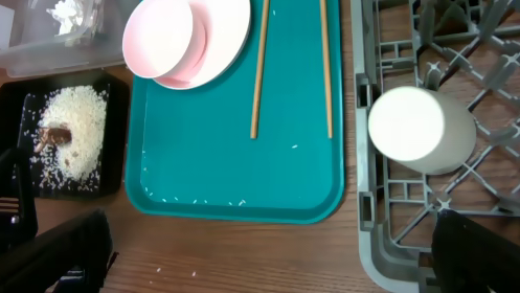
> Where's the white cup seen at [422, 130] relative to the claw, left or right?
right
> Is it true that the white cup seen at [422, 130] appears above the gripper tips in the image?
yes
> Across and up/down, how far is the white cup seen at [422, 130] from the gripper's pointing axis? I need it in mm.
109 millimeters to the right; 49 millimeters down
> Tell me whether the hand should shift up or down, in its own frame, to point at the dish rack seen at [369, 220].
down
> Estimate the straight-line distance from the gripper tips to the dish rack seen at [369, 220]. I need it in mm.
197 millimeters
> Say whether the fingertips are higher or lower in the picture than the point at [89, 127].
lower
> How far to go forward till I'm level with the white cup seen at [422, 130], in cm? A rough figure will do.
14 centimeters
